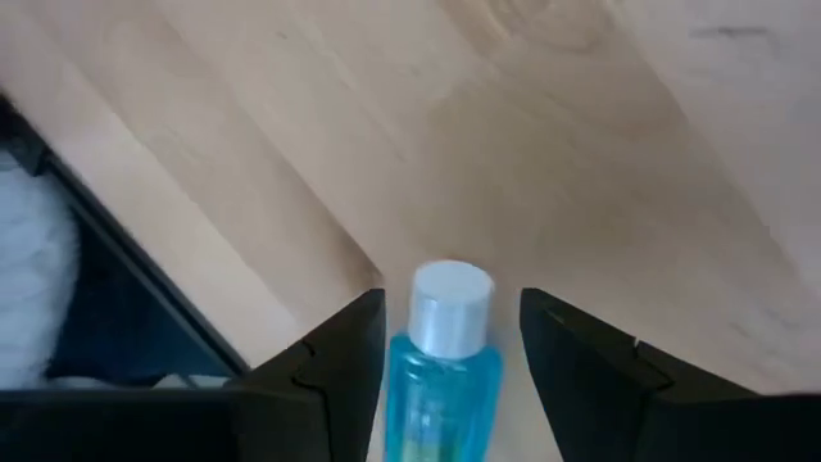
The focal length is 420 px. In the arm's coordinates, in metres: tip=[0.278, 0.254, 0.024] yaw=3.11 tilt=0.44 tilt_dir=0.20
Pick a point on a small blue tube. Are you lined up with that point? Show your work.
Small blue tube: at (439, 347)
Spot straight below the gripper: (452, 303)
Error right in the image ~ -0.002 m
Error up in the image ~ -0.012 m
Image right, in the arm's axes = (cos(yaw), sin(yaw)) = (cos(3.11), sin(3.11)) = (-1.000, 0.032)
Image up, in the arm's axes = (-sin(yaw), cos(yaw)) = (-0.032, -1.000)
Move = error right * image right + error up * image up = -0.002 * (-1.000, 0.032) + (-0.012) * (-0.032, -1.000) = (0.002, 0.012) m
Target = tip + move = (0.278, 0.254) + (0.002, 0.012) = (0.280, 0.266) m
Distance to move = sqrt(0.002**2 + 0.012**2) = 0.012 m
Lined up (within 0.02 m)? 0.012 < 0.02, so yes
